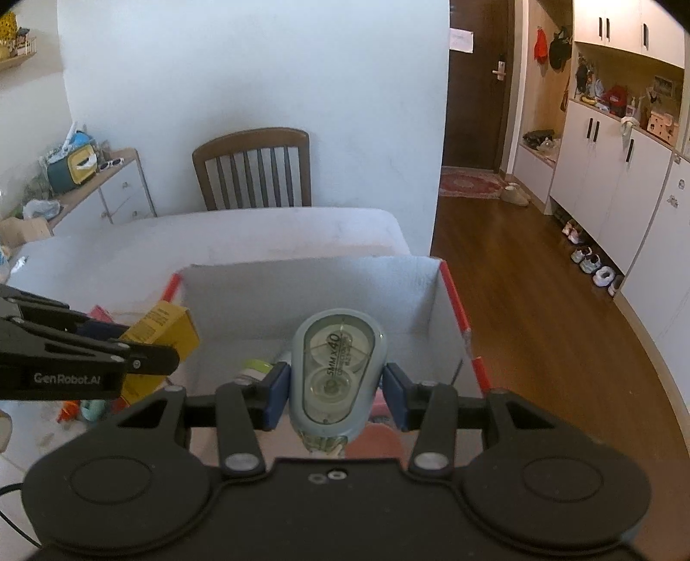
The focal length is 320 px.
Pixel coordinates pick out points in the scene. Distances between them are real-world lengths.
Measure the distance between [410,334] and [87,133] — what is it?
5.229 feet

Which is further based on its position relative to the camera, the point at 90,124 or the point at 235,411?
the point at 90,124

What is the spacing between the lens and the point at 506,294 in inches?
59.56

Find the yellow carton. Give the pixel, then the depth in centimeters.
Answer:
[173, 332], 18.6 centimeters

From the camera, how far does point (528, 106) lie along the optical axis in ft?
6.726

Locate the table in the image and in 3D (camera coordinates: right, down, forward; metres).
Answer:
(259, 233), at (-0.143, -0.113, 0.560)

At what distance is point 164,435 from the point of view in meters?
0.062

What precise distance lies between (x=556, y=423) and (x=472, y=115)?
2.973 meters

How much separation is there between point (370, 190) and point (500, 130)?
204.0 cm

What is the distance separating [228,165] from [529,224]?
204.9 centimetres

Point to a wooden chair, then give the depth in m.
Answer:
[255,168], 1.189 m

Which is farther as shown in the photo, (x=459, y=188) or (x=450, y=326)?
(x=459, y=188)

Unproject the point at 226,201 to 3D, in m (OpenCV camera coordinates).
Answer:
(-0.462, -0.389, 1.226)

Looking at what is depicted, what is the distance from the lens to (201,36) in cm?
80.6

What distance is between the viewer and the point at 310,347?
0.148 meters

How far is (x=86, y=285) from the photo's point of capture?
482 mm

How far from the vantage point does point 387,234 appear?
54.3 centimetres

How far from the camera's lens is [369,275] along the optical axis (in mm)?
323

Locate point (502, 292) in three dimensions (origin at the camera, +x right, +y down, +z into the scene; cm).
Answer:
(85.2, -1.9, 152.1)

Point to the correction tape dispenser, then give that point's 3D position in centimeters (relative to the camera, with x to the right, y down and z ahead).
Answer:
(339, 371), at (0.0, 3.3, 13.9)

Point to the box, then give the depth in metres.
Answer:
(302, 294), 0.337 metres

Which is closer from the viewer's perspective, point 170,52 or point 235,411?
point 235,411
